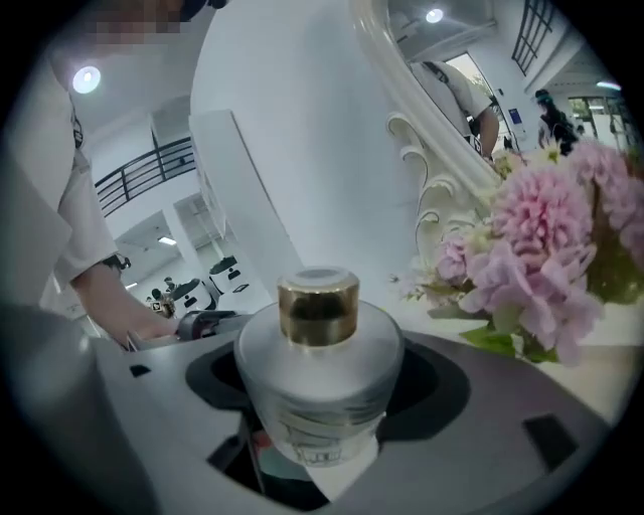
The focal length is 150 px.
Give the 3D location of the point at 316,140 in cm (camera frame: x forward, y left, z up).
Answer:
(37.4, 1.4, 32.9)

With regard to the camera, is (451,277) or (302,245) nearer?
(451,277)

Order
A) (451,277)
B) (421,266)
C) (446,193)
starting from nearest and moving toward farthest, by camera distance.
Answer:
1. (451,277)
2. (446,193)
3. (421,266)

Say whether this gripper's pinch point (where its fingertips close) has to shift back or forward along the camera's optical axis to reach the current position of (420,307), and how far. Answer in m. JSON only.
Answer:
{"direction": "forward", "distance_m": 0.128}

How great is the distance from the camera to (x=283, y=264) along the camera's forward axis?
803mm

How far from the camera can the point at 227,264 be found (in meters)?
1.78

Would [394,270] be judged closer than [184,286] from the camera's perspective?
Yes

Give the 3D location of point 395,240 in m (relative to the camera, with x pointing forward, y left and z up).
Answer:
(0.360, -0.188, 0.037)

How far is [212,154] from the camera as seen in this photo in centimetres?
58.9

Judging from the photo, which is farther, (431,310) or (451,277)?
(431,310)

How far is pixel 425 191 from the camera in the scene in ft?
0.71

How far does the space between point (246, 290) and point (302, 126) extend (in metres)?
1.23

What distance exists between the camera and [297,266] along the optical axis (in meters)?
0.85

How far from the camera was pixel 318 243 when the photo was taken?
25.12 inches

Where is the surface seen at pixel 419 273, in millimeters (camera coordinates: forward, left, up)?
(300, -215, -39)

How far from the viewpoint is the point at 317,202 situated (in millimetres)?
513

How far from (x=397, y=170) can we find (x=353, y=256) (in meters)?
0.30

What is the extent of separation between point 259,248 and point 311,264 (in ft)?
0.91

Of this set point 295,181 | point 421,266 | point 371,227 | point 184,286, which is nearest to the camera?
point 421,266

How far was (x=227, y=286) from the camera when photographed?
5.705 feet

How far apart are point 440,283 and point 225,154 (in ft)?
3.14

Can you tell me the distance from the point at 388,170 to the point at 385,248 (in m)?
0.20

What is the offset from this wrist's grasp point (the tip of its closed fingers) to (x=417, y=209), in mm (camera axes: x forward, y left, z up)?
(177, -209, 150)

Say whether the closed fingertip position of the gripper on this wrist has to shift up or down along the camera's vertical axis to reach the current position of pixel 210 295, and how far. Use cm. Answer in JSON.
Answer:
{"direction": "down", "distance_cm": 48.3}

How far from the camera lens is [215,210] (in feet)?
3.68

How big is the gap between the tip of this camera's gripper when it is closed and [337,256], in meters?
0.48

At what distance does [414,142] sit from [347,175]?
20.2cm
